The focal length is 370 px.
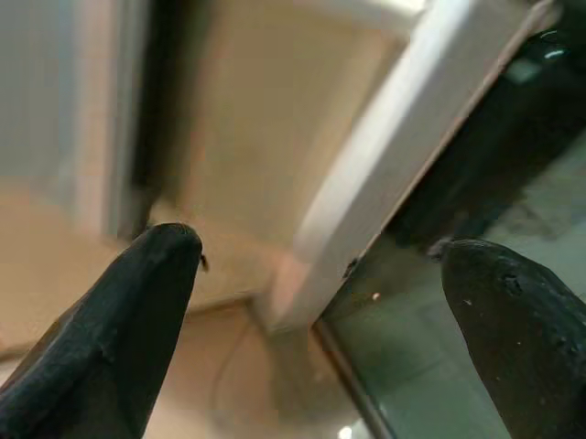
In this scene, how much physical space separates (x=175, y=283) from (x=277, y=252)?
81.0 cm

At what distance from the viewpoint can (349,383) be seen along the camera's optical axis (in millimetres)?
930

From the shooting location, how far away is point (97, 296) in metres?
0.064

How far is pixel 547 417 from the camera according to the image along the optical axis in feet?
0.218

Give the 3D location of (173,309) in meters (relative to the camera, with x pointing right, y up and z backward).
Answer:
(-0.026, -0.021, -0.083)

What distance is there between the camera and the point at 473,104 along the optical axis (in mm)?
657

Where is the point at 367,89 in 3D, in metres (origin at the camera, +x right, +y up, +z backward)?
(0.129, 0.215, -0.622)

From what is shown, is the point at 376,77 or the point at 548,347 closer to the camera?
the point at 548,347

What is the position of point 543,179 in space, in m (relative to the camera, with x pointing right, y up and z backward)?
(0.700, 0.102, -1.019)

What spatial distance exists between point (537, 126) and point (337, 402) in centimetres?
82.6

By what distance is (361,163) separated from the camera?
678mm

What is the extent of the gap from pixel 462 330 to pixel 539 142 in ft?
3.372

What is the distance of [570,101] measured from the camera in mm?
852

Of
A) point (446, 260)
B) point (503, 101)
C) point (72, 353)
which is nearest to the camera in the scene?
point (72, 353)

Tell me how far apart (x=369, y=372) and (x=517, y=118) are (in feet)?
2.394

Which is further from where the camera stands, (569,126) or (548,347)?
(569,126)

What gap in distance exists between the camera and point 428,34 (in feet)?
1.752

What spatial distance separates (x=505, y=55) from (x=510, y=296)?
2.176 ft

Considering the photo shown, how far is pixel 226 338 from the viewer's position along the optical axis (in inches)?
36.02

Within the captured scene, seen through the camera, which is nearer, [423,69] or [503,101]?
[423,69]

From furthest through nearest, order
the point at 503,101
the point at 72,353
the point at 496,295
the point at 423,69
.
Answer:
the point at 503,101 → the point at 423,69 → the point at 496,295 → the point at 72,353

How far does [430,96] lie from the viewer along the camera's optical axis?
57.8 centimetres

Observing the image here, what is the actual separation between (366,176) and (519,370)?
62.0 cm
